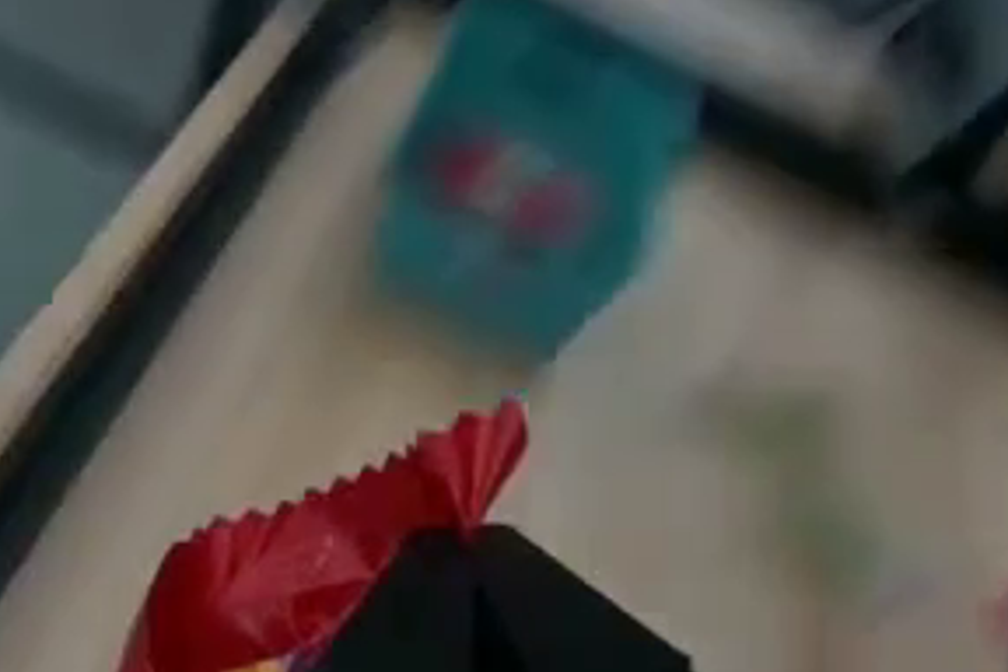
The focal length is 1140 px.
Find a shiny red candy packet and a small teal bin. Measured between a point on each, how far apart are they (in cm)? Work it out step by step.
Shiny red candy packet: at (267, 579), depth ≈ 11.4 cm
Small teal bin: at (554, 127), depth ≈ 45.6 cm
Offset in the image plane ≈ 15.4 cm
Depth offset = 45.6 - 11.4 = 34.2 cm
Distance = √(offset in the image plane² + depth offset²) = √(15.4² + 34.2²) = 37.5 cm
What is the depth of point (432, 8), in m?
0.55
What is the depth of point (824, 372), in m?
0.48
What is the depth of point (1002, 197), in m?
0.57
